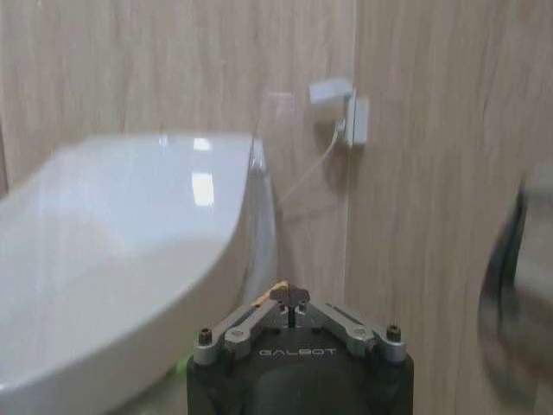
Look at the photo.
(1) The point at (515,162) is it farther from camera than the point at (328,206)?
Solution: no
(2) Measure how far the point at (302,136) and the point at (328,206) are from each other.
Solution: I'd say 16.8 centimeters.
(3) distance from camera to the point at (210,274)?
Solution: The camera is 31.9 centimeters from the point at (210,274).
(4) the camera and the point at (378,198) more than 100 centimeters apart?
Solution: no
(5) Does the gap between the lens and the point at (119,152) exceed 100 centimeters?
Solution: no
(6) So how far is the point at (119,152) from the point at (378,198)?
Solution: Somewhere around 54.2 centimeters.
